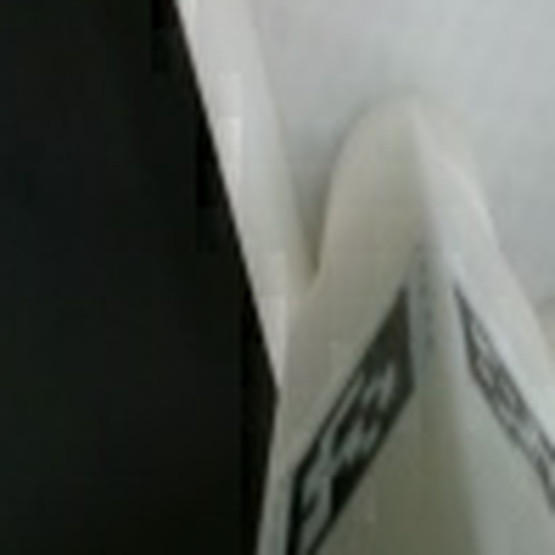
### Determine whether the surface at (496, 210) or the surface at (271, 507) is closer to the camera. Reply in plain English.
Going with the surface at (271, 507).

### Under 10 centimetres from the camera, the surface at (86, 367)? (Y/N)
N

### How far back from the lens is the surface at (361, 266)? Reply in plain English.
Close to 12.4 centimetres.

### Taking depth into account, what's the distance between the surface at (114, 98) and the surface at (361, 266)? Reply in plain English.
Close to 7.8 centimetres.

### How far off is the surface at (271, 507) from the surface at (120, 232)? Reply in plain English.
The distance is about 8.6 centimetres.

